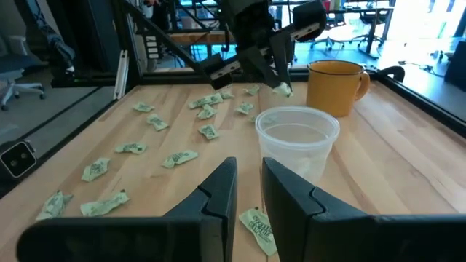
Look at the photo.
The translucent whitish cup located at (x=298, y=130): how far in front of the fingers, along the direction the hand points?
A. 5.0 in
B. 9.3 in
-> B.
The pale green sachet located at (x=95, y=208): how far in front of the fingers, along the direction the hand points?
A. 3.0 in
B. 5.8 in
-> B.
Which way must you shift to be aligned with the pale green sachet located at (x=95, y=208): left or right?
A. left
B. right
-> A.
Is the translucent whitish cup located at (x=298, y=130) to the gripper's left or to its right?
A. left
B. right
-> B.
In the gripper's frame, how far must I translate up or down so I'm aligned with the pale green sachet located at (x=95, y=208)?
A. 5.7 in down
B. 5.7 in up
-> A.
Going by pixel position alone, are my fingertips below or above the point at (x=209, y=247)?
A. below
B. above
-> B.
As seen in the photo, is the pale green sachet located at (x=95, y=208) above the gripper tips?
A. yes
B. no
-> B.
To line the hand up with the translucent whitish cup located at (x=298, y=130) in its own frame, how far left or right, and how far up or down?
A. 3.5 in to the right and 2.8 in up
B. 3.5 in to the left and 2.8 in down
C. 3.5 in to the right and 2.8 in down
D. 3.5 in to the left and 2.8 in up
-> C.
